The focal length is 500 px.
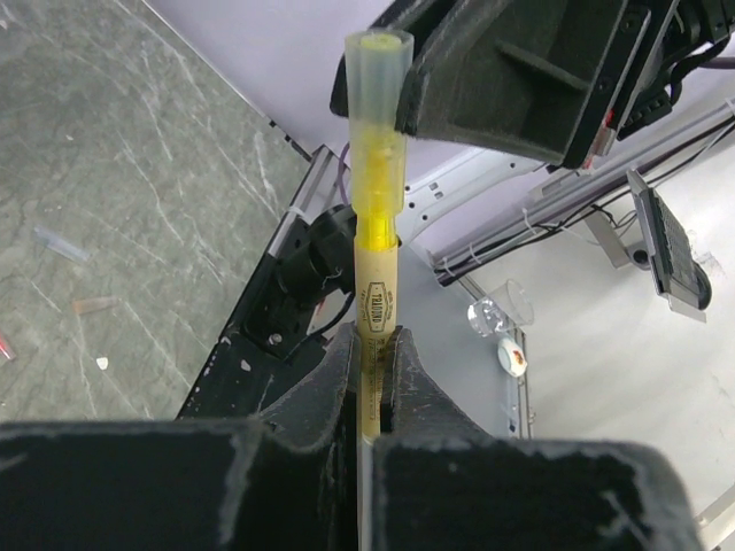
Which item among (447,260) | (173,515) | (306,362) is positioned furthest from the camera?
(447,260)

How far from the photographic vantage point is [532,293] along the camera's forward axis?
1.132 metres

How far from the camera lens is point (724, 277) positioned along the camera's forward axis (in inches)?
41.91

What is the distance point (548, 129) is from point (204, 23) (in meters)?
0.682

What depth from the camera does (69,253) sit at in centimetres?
42.3

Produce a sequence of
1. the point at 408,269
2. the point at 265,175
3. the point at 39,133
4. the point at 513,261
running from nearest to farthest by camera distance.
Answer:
the point at 39,133, the point at 265,175, the point at 408,269, the point at 513,261

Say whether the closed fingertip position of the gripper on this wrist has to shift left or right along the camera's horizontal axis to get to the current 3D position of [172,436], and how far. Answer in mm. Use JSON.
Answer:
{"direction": "left", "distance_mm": 18}

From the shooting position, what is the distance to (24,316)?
0.378m

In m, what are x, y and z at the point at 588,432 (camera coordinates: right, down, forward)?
(0.723, 0.512, 1.562)

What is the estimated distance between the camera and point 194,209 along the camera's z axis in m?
0.541

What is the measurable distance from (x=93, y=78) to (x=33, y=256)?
0.224m

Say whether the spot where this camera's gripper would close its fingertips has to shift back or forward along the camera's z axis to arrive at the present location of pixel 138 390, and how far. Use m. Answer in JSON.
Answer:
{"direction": "forward", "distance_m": 0.263}

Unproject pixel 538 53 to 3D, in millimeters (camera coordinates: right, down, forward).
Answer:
(49, -63, 138)

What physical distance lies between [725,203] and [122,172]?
1048 mm

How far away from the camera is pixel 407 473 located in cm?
3.2

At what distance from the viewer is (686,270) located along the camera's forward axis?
74.3cm

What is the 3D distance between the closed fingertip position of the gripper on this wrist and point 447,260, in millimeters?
731

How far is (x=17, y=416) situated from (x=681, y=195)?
1.061m

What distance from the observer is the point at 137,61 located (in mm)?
581

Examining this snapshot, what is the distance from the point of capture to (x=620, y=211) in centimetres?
78.6

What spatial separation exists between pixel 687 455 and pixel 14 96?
6.383 feet

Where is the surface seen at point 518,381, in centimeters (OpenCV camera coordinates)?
(28.7, 20.1, 92.0)

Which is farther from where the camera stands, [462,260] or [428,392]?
[462,260]

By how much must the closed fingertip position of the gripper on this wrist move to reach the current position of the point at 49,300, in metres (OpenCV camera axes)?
(-0.248, 0.001, 0.247)

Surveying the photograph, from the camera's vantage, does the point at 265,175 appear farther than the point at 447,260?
No

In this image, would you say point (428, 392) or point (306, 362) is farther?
point (306, 362)

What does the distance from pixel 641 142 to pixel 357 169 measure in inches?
28.10
